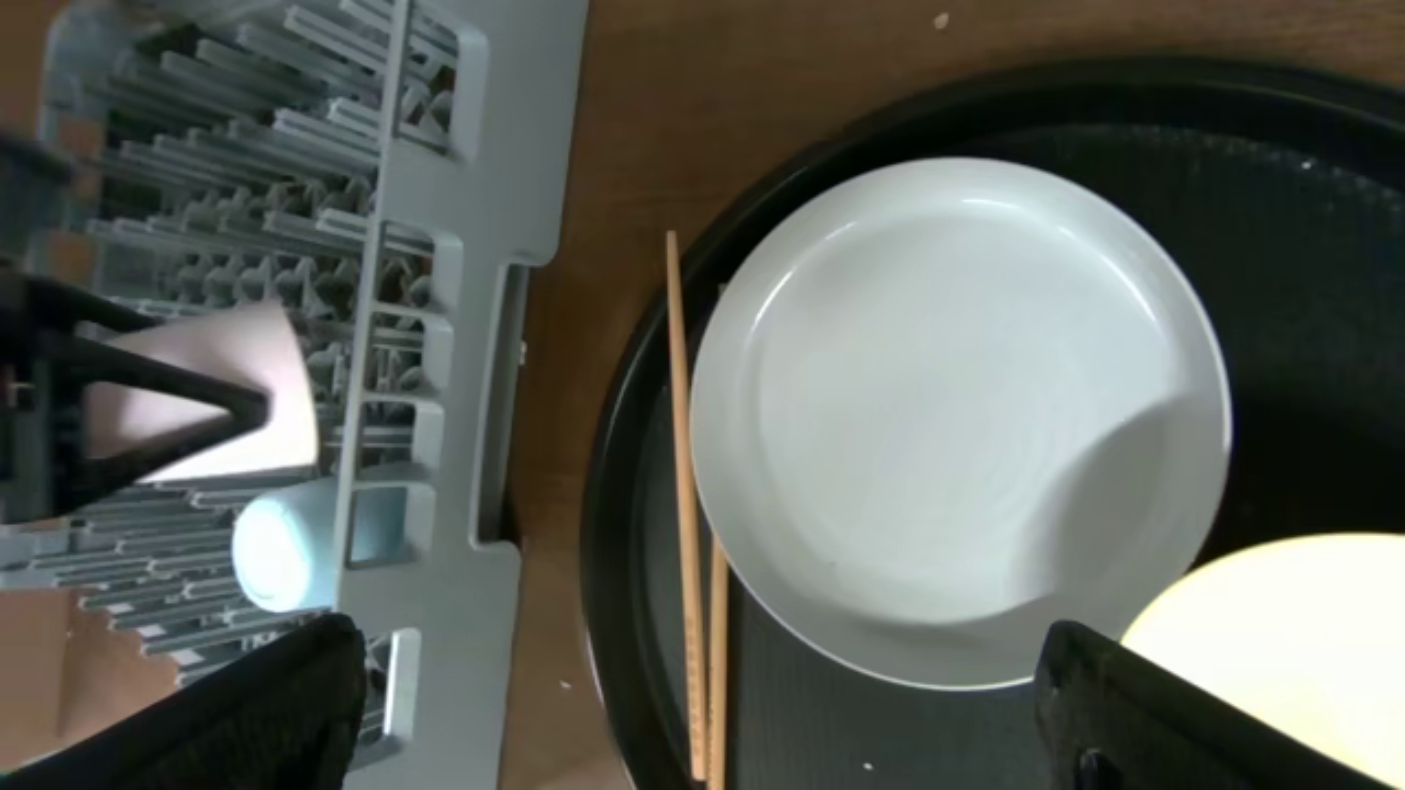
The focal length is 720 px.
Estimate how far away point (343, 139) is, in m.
0.404
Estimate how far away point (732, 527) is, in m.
0.297
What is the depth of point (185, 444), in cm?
28.1
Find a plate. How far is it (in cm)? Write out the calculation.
Position in the image: (962, 391)
Opposite edges: (721, 538), (1196, 301)
Apparent size = √((1196 - 721)² + (538 - 301)²) = 531 px
Physical size ≈ 18.4 cm
Depth = focal length · physical size / apparent size = 720 · 18.4 / 531 = 24.9 cm
